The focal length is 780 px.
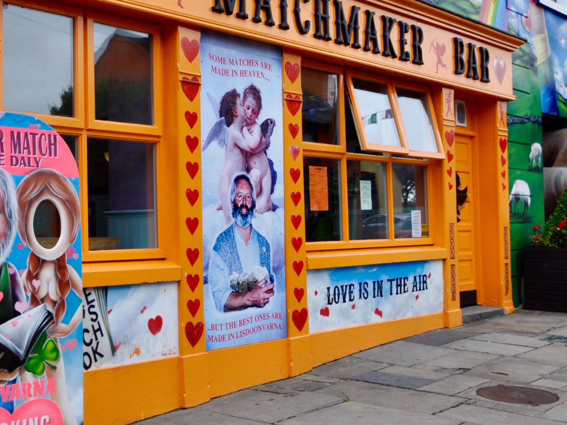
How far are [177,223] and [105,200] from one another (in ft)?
2.05

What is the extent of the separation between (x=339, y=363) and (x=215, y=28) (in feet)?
11.2

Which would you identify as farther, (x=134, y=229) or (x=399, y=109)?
(x=399, y=109)

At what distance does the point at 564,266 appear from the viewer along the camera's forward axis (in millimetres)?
10639

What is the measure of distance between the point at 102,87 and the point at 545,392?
4.34m

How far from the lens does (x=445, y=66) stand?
9.57 m

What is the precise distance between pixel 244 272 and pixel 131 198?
1279 millimetres

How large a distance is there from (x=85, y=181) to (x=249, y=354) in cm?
216

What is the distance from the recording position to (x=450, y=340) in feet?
28.9

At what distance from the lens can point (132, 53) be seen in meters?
6.19

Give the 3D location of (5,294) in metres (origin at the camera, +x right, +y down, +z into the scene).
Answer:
(-1.41, 0.41, 3.94)

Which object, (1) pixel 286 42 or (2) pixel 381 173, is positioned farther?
(2) pixel 381 173

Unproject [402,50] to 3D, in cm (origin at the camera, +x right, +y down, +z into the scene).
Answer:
(134, -182, 883)

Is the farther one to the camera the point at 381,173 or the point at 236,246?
the point at 381,173

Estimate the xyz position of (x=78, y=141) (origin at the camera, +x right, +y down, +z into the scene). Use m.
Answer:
(-1.50, -0.52, 5.72)

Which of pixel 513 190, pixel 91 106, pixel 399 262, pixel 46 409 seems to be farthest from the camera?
pixel 513 190

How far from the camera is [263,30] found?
706 centimetres

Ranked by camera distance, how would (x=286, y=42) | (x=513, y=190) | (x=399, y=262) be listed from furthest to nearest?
(x=513, y=190), (x=399, y=262), (x=286, y=42)

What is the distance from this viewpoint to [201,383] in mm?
6307

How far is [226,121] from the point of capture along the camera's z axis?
6.76 meters

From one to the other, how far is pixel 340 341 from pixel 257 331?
1266mm

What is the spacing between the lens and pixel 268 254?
713cm

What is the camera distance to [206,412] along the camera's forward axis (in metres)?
6.02
